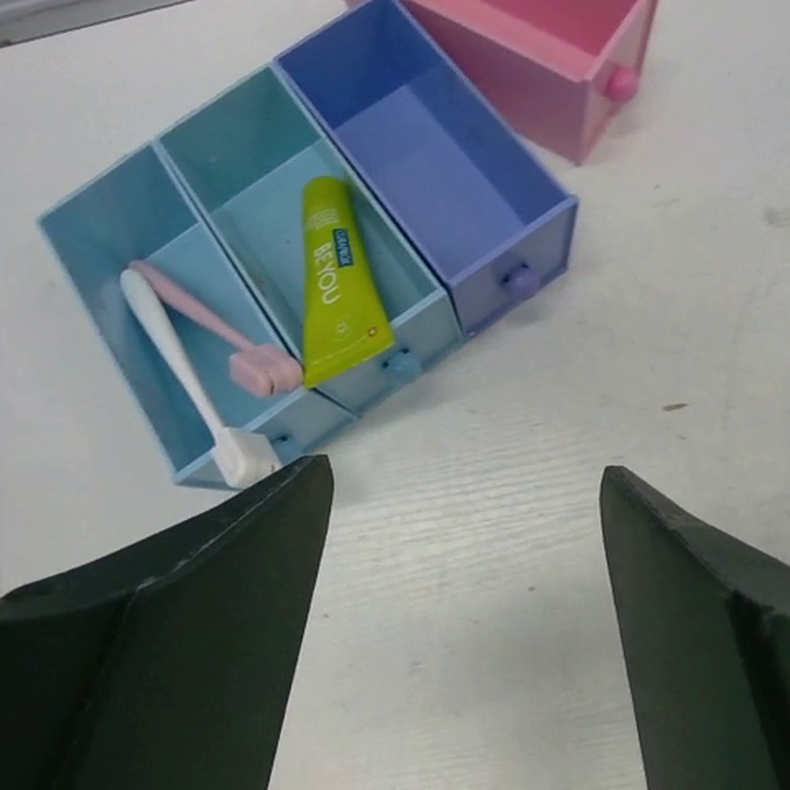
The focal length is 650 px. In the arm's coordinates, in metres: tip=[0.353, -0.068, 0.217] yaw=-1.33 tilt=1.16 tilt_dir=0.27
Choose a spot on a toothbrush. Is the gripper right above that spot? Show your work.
Toothbrush: pixel (246, 456)
Where the gripper would land: (503, 537)
Offset right in the image ≈ -0.103 m
Offset up in the image ≈ 0.025 m
Image right, in the arm's axes = (cos(yaw), sin(yaw)) = (cos(-1.33), sin(-1.33)) = (0.238, -0.971)
Image up, in the arm's axes = (-sin(yaw), cos(yaw)) = (0.971, 0.238)
Move = offset right · image right + offset up · image up = -0.103 · (0.238, -0.971) + 0.025 · (0.971, 0.238) = (0.000, 0.106) m
Goal = tip + move = (0.353, -0.068) + (0.000, 0.106) = (0.353, 0.038) m
Distance to move = √(0.000² + 0.106²) = 0.106 m
Lined up (within 0.02 m)? 0.106 ≥ 0.02, so no
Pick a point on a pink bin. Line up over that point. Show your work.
Pink bin: pixel (539, 69)
Where the gripper would land: (503, 537)
Offset right in the image ≈ 0.021 m
Offset up in the image ≈ 0.229 m
Image right, in the arm's axes = (cos(yaw), sin(yaw)) = (cos(-1.33), sin(-1.33)) = (0.238, -0.971)
Image up, in the arm's axes = (-sin(yaw), cos(yaw)) = (0.971, 0.238)
Move = offset right · image right + offset up · image up = 0.021 · (0.238, -0.971) + 0.229 · (0.971, 0.238) = (0.227, 0.034) m
Goal = tip + move = (0.353, -0.068) + (0.227, 0.034) = (0.580, -0.034) m
Distance to move = √(0.227² + 0.034²) = 0.230 m
Lined up already (within 0.02 m)? 0.230 ≥ 0.02, so no
